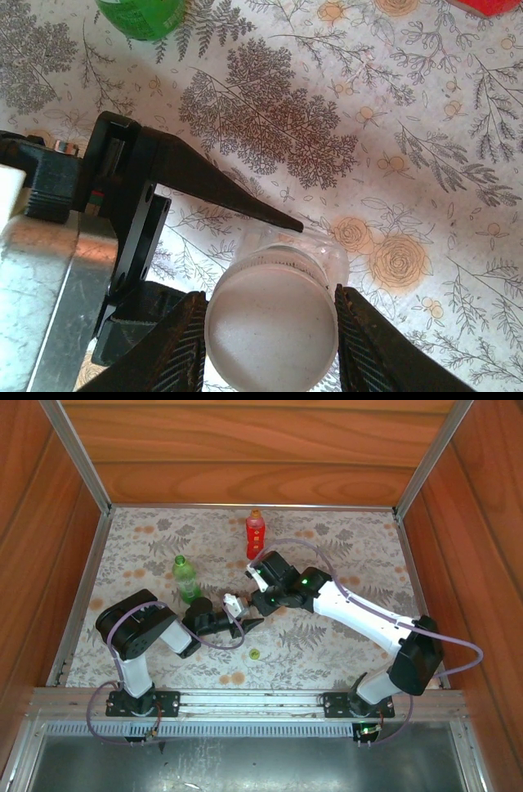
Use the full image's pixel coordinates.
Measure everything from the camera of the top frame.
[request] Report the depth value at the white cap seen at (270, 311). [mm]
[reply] Close to 85 millimeters.
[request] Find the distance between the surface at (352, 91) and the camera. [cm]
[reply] 25.9 centimeters or so.
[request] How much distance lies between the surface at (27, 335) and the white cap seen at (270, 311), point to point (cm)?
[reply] My estimate is 5.5 centimeters.
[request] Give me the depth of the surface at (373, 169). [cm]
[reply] 25.4 centimeters.
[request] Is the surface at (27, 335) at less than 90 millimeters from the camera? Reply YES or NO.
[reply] YES
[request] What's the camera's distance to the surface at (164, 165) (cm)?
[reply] About 13.3 centimeters from the camera.
